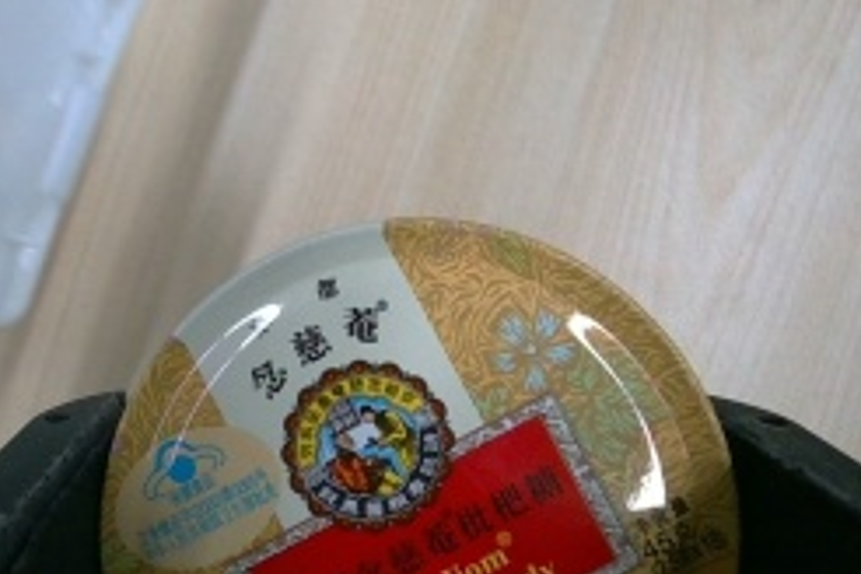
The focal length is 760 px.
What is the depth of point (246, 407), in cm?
7.9
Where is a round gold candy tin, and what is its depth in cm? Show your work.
Position in the image: (421, 509)
Edge pixels: (106, 516), (733, 516)
Size in pixels = 733 - 106 = 627 px
Real size ≈ 6.6 cm
Depth = focal length * real size / size in pixels = 760 * 6.6 / 627 = 8.0 cm
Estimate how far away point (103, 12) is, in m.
0.13
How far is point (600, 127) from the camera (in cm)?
18.2
